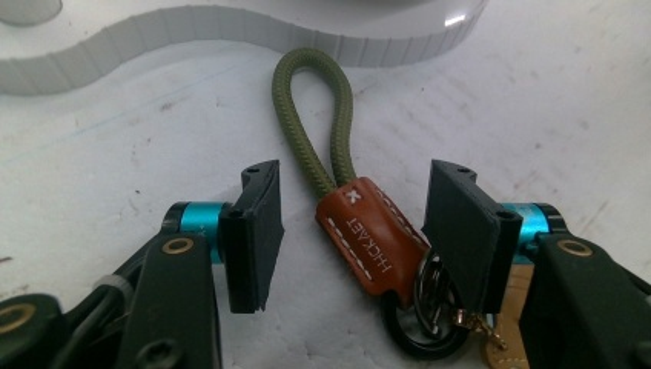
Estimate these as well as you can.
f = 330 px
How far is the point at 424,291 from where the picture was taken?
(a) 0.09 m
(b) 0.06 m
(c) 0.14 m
a
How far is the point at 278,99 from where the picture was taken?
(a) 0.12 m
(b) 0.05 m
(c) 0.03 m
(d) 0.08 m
a
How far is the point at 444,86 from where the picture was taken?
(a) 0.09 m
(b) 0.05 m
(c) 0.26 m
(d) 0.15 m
d
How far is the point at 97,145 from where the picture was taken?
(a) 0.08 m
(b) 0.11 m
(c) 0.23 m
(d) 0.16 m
b
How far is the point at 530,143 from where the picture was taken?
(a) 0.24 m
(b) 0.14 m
b
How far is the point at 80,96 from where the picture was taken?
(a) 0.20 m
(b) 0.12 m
b
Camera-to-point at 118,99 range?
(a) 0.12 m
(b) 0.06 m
a
